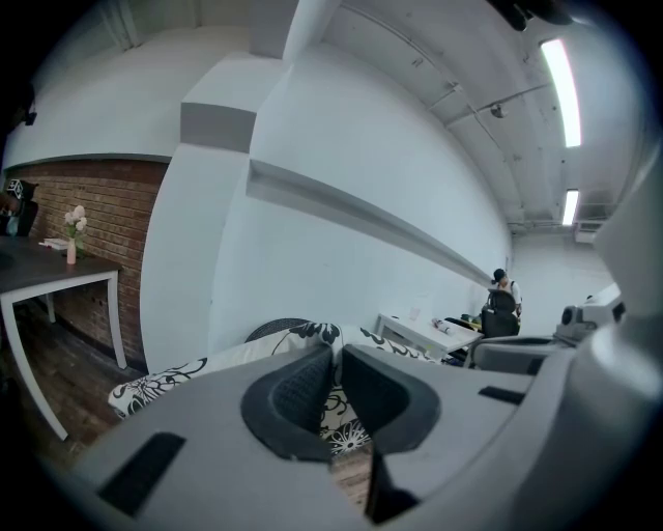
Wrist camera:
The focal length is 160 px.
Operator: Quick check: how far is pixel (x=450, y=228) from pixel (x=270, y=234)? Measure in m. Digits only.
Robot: 1.604
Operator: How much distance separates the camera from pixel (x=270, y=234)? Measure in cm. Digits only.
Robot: 87.2
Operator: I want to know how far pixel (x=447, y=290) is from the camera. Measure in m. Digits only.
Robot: 1.604
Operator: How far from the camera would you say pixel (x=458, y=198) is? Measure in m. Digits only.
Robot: 1.400
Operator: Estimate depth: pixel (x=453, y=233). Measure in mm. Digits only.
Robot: 1354
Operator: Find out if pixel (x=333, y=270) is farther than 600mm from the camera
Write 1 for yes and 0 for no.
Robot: 1
